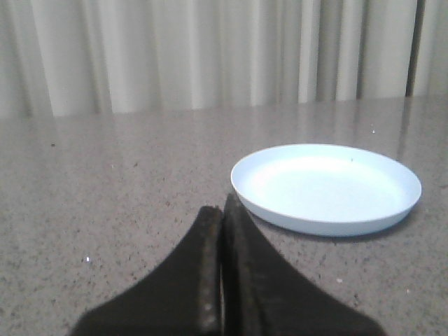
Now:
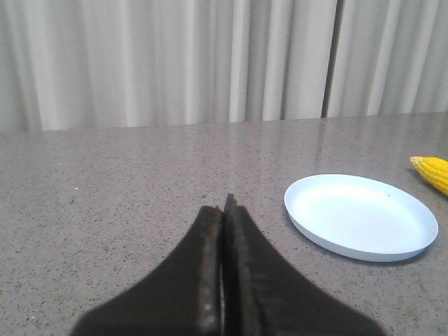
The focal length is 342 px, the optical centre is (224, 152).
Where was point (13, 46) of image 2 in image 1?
[87, 32]
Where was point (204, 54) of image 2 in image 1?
[270, 31]
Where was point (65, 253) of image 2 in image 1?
[127, 205]
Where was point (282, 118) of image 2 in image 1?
[359, 98]
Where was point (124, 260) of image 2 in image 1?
[187, 212]
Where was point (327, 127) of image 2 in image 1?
[415, 105]
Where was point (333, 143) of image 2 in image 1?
[424, 117]
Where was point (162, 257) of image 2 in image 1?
hidden
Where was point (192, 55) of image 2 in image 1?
[258, 31]
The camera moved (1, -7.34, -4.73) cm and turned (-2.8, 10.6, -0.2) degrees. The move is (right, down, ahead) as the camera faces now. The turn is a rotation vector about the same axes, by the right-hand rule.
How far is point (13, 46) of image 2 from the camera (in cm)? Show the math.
Match in image 1: (87, 32)
Lens distortion: small
Without the rotation = (87, 32) rotated by (2.8, -10.6, 0.2) degrees = (3, -1)
Shift in y = -1 - 46 = -47 px
Pixels from centre = -1 - 152 = -153 px
Depth = (focal length * move down - pixels from centre * move ahead) / shift = (342 * (-7.34) - (-153) * (-4.73)) / (-47) = (-2510.28 - 723.69) / (-47) = -3233.97 / (-47) = 68.8 cm
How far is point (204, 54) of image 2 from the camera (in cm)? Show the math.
Match in image 1: (270, 31)
Lens distortion: small
Without the rotation = (270, 31) rotated by (2.8, -10.6, 0.2) degrees = (207, 13)
Shift in y = 13 - 54 = -41 px
Pixels from centre = 13 - 152 = -139 px
Depth = (focal length * move down - pixels from centre * move ahead) / shift = (342 * (-7.34) - (-139) * (-4.73)) / (-41) = (-2510.28 - 657.47) / (-41) = -3167.75 / (-41) = 77.3 cm
